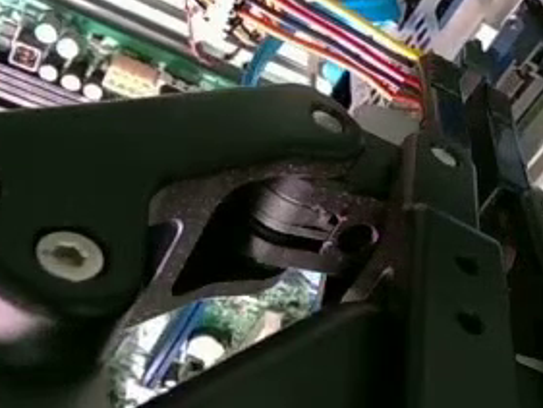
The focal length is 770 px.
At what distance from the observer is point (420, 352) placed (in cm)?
7.5

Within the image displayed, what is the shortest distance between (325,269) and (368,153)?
0.062 feet

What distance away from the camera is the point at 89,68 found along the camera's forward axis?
0.334 metres

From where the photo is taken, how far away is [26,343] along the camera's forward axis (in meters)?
0.072

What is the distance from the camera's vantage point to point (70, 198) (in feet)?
0.261

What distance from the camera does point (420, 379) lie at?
71 millimetres

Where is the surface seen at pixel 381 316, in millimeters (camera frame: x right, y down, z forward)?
(13, 13, 89)

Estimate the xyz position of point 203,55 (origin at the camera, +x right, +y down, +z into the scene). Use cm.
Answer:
(-2.8, -6.4, 33.6)

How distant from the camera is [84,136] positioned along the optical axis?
8.8 cm

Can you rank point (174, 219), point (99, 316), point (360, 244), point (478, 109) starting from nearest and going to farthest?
point (99, 316) → point (174, 219) → point (360, 244) → point (478, 109)

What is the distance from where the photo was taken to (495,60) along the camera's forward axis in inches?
6.93

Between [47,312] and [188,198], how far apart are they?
2.8cm

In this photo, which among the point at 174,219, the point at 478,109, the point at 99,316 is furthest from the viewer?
the point at 478,109

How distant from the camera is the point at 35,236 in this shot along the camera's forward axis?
2.92 inches

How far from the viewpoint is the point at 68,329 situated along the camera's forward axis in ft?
0.231

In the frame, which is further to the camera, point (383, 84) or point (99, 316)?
point (383, 84)

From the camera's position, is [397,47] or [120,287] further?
[397,47]

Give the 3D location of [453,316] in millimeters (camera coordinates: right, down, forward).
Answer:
(20, 12, 81)

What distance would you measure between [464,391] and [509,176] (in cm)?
7.0

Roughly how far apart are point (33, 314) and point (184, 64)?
0.276m

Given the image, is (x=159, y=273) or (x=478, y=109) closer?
(x=159, y=273)

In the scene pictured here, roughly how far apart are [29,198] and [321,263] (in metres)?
0.049

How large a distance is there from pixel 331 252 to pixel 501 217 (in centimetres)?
3.2
